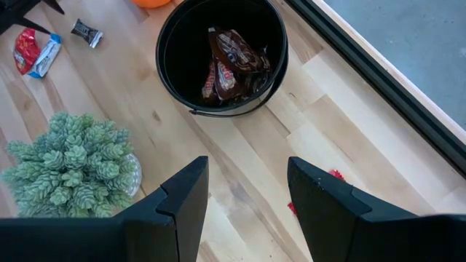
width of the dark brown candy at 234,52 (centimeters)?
4.0 centimeters
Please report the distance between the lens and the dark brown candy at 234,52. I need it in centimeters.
30.7 centimeters
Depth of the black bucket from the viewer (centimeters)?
29.5 centimeters
